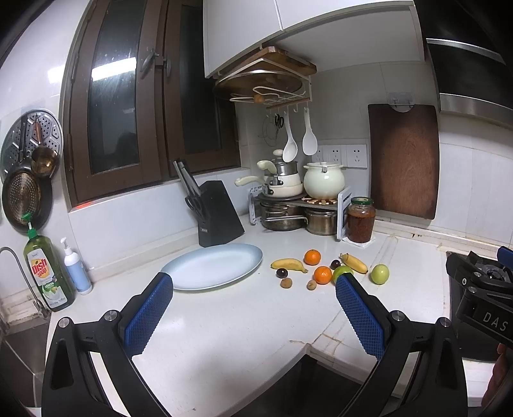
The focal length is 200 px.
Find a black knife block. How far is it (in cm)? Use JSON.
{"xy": [221, 226], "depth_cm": 70.5}
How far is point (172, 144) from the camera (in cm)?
69.0
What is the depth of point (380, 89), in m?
0.495
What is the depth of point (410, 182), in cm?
51.2
